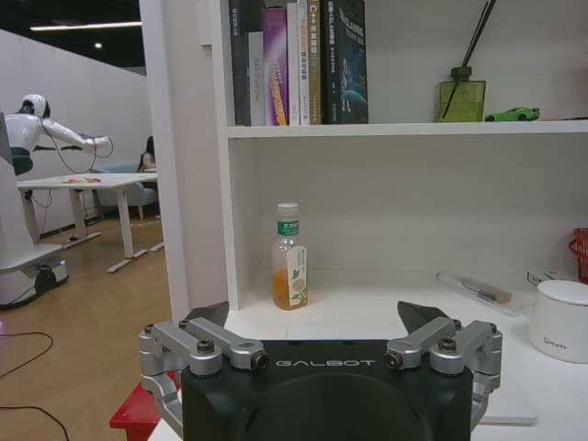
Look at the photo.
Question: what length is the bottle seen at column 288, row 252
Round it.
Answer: Around 8 inches.

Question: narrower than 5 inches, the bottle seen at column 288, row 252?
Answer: Yes.

